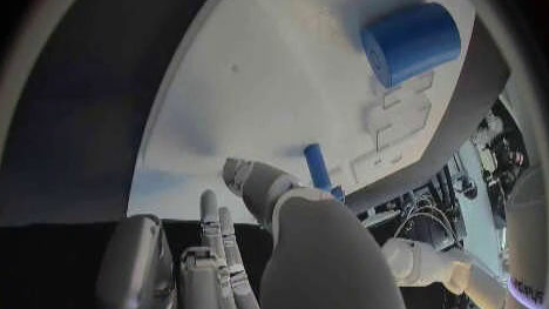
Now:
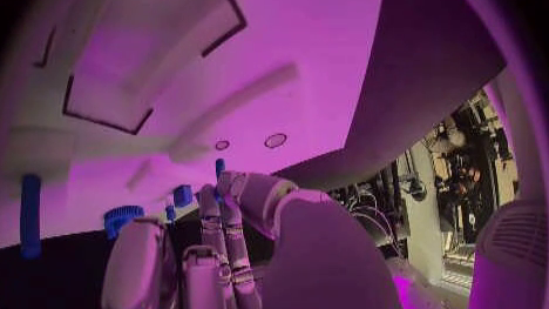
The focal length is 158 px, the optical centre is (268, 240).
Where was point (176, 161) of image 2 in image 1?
[353, 168]
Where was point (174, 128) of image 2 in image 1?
[366, 150]
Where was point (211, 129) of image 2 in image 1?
[380, 154]
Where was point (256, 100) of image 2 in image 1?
[401, 142]
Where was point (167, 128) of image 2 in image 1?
[365, 150]
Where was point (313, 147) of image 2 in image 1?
[405, 162]
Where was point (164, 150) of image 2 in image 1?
[353, 161]
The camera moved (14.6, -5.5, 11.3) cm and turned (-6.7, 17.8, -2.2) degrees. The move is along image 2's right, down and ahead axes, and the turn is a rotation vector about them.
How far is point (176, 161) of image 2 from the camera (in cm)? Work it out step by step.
Match in image 1: (353, 168)
Lens distortion: too large to triangulate
Estimated depth: about 12.0 cm
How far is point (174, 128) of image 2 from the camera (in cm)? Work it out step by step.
Match in image 1: (366, 150)
Lens distortion: too large to triangulate
Estimated depth: about 8.8 cm
